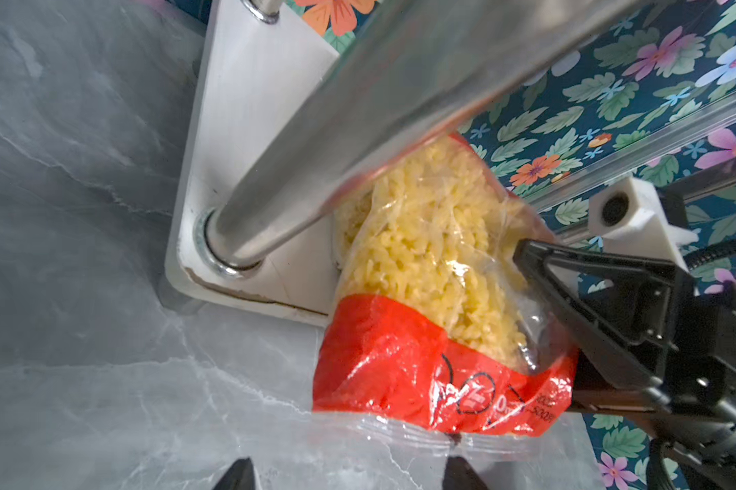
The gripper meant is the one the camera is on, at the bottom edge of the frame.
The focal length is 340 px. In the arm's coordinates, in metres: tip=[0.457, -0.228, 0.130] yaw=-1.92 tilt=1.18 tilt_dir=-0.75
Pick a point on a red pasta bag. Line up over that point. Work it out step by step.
Red pasta bag: at (439, 300)
Where the gripper would land: (196, 487)
Error right in the picture: about 0.040 m
Error up in the picture: about 0.062 m
Picture right, in the arm's axes = (cos(yaw), sin(yaw)) = (cos(-1.92), sin(-1.92)) = (-0.342, -0.940)
Picture up, in the arm's axes = (-sin(yaw), cos(yaw)) = (0.940, -0.342)
Move = error right * picture right + error up * picture up = 0.040 * (-0.342, -0.940) + 0.062 * (0.940, -0.342) = (0.045, -0.059) m
Target = tip + move = (0.457, -0.228) + (0.045, -0.059) = (0.502, -0.287) m
Length of the move = sqrt(0.045^2 + (-0.059)^2) = 0.074 m
Lined up to begin with (within 0.02 m)? 0.074 >= 0.02, so no
